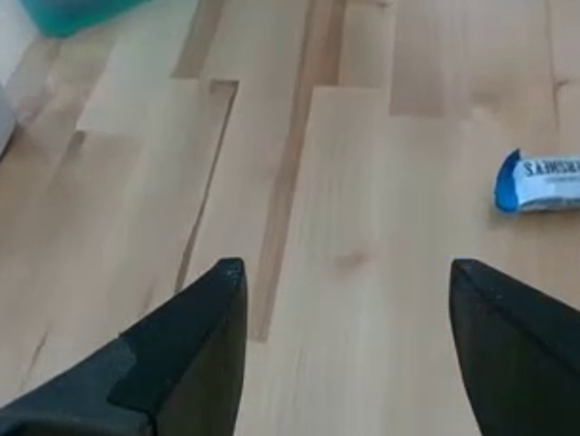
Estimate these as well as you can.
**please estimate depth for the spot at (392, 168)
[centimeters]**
Approx. 31.0 cm

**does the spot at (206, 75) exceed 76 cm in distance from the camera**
No

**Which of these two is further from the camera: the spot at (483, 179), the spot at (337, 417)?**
The spot at (483, 179)

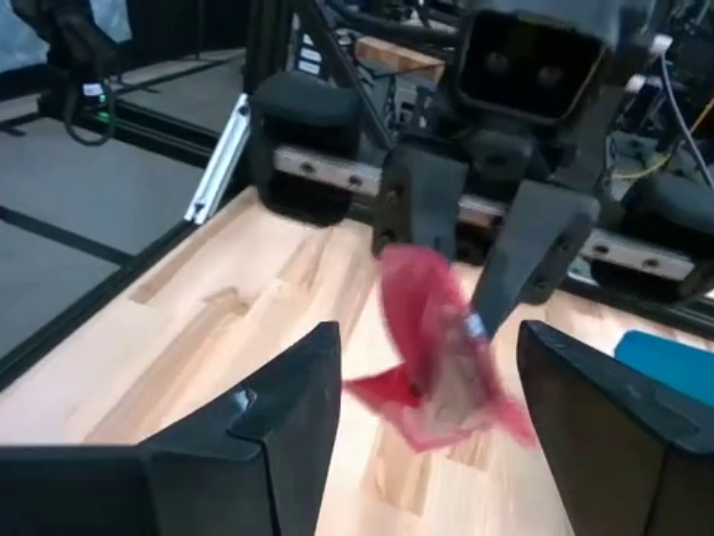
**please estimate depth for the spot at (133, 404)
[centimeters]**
Approx. 32.9 cm

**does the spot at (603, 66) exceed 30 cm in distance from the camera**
No

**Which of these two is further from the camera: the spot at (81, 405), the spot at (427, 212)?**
The spot at (81, 405)

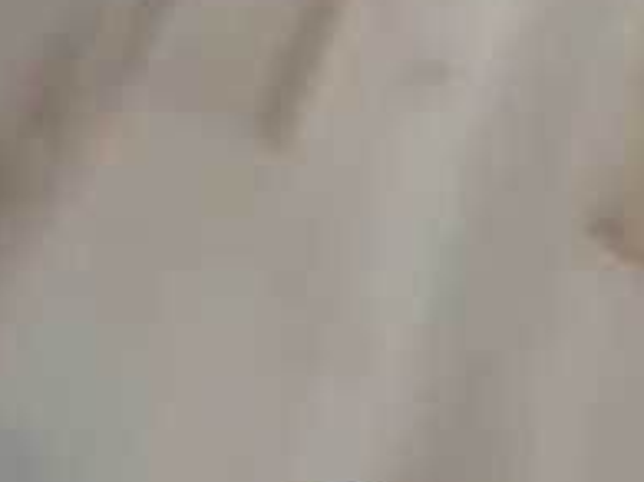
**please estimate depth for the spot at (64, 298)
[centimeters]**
Approx. 26.0 cm

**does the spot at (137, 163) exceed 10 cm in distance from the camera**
Yes

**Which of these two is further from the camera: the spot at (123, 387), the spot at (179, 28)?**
The spot at (179, 28)

